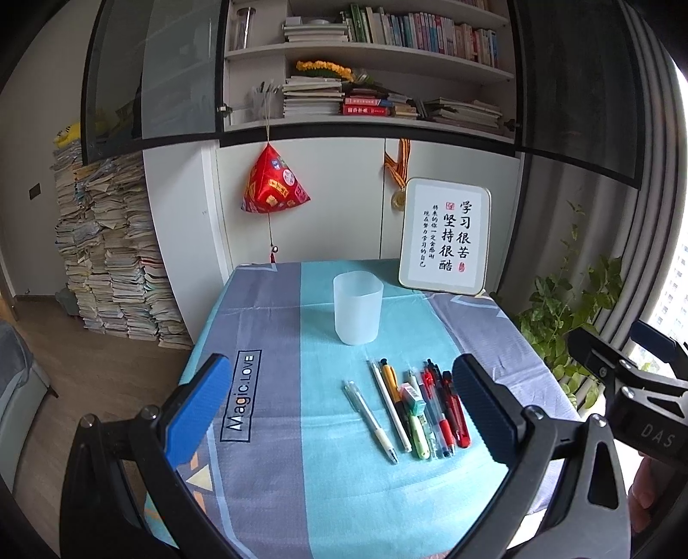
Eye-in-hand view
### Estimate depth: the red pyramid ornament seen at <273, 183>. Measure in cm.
63 cm

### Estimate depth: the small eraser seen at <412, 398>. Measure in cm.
29 cm

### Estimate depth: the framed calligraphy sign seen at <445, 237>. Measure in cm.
53 cm

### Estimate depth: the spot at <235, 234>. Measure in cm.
82 cm

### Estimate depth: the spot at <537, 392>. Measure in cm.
30 cm

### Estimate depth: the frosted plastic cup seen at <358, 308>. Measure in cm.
38 cm

